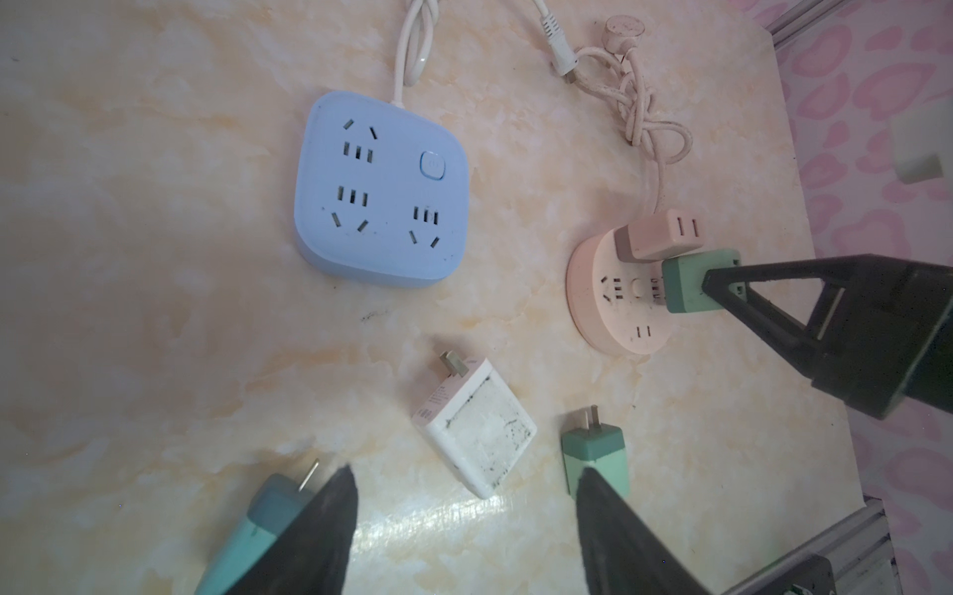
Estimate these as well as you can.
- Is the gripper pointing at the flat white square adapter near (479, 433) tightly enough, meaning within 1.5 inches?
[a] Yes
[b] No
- b
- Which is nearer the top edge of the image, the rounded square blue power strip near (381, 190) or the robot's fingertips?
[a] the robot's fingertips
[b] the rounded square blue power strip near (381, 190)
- b
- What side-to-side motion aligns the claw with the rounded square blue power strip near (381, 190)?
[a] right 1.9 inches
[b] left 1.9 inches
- b
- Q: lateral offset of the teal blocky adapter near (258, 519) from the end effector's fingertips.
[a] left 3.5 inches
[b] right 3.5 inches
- a
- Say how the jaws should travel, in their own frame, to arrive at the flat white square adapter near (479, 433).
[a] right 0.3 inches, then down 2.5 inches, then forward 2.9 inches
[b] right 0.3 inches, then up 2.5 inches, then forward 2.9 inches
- a
